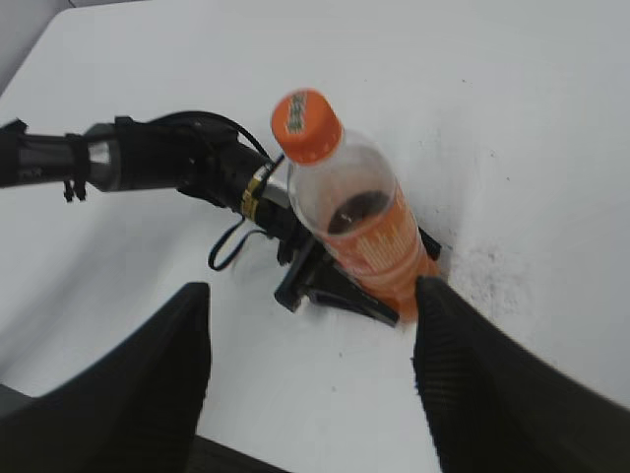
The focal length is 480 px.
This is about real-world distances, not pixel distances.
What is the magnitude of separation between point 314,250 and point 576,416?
1.061 feet

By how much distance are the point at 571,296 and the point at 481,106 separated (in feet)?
0.65

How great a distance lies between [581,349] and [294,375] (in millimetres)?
223

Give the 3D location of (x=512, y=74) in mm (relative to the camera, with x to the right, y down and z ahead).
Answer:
(191, -140, 476)

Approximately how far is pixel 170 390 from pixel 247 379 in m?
0.36

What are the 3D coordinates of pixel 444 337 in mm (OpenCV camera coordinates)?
(26, 25, 99)

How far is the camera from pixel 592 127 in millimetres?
421

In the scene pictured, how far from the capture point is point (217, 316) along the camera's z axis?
474 millimetres

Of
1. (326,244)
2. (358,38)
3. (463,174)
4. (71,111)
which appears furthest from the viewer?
(71,111)

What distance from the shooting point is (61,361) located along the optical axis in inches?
20.50

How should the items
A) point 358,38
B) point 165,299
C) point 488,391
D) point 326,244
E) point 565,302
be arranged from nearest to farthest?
point 488,391, point 326,244, point 565,302, point 165,299, point 358,38

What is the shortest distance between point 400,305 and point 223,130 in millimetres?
219

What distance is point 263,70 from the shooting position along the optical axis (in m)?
0.61

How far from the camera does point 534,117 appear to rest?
44.6 centimetres

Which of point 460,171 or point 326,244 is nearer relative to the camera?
point 326,244

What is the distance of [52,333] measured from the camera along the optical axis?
544 mm

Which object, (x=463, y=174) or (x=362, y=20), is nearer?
(x=463, y=174)

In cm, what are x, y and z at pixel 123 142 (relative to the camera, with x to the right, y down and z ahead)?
(-15.5, -6.0, 38.8)

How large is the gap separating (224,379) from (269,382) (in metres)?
0.04

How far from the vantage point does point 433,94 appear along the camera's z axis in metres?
0.50

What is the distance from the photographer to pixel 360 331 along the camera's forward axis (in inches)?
16.28

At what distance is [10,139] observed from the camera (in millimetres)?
357

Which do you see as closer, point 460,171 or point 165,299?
point 460,171
